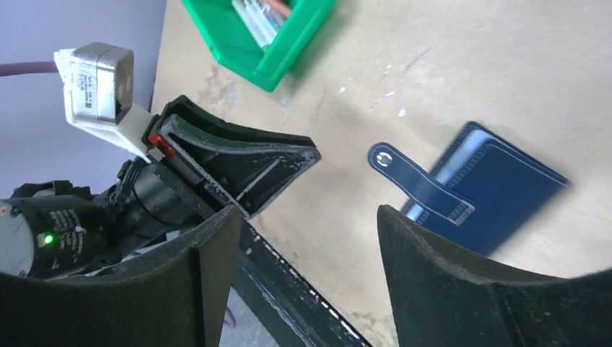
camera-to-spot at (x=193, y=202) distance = 0.234 meters
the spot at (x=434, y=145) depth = 0.271 meters
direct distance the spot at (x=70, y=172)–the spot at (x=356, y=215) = 0.615 meters
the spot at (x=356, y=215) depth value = 0.332 meters
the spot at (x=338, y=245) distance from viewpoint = 0.351 meters
